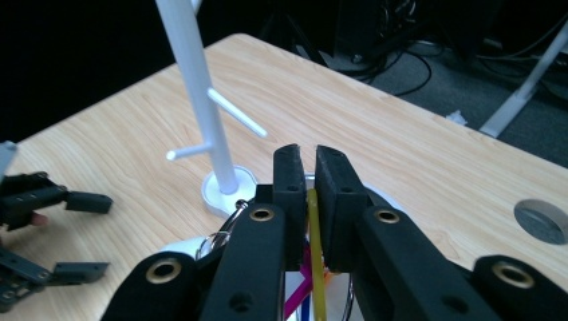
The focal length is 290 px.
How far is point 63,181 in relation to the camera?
13.81 inches

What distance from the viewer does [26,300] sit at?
0.260 meters

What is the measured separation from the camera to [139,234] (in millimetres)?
296

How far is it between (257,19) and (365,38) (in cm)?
51.9

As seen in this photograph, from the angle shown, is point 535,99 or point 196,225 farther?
point 535,99

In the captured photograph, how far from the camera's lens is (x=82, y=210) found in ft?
0.975

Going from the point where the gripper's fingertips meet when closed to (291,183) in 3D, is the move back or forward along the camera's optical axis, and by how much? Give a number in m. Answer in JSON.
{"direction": "back", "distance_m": 0.029}

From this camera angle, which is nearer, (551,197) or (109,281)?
(109,281)

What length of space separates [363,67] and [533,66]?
831 millimetres

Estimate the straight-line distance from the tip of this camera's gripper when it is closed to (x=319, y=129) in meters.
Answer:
0.274

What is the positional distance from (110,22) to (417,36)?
62.33 inches

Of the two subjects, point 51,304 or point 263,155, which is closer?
point 51,304

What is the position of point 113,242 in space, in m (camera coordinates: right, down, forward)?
(-0.172, 0.084, 0.292)

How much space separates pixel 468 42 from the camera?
4.228 feet

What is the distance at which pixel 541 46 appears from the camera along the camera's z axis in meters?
1.405

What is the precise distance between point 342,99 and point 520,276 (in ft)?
1.236

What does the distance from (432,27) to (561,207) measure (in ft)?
5.721

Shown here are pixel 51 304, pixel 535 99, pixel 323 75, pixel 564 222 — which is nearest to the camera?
pixel 51 304

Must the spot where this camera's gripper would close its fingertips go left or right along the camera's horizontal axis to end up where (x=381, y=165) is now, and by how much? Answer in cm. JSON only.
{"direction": "right", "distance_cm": 10.3}

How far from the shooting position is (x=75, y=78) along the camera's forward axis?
77.0cm

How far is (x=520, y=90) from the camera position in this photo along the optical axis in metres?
1.299

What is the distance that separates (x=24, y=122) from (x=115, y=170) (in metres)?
0.590

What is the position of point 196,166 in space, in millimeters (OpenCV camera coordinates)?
(-105, 8, 350)

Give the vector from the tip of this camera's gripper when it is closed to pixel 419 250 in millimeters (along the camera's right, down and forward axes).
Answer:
(19, 12, -53)

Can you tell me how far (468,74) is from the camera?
1.507m

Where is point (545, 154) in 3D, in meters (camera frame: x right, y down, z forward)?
(1.040, -0.023, 1.146)

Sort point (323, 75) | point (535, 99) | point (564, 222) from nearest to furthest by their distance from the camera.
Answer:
point (564, 222) < point (323, 75) < point (535, 99)
